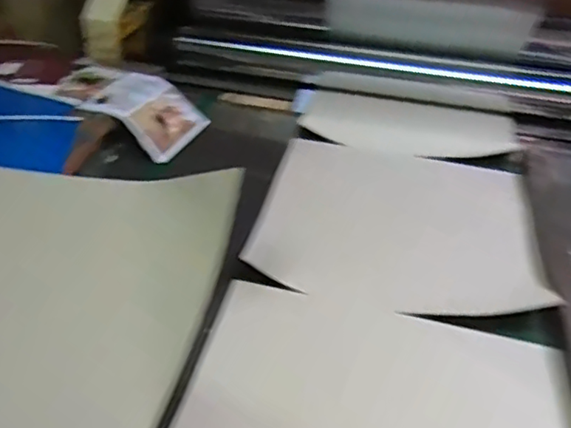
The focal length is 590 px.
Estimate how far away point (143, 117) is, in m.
1.20
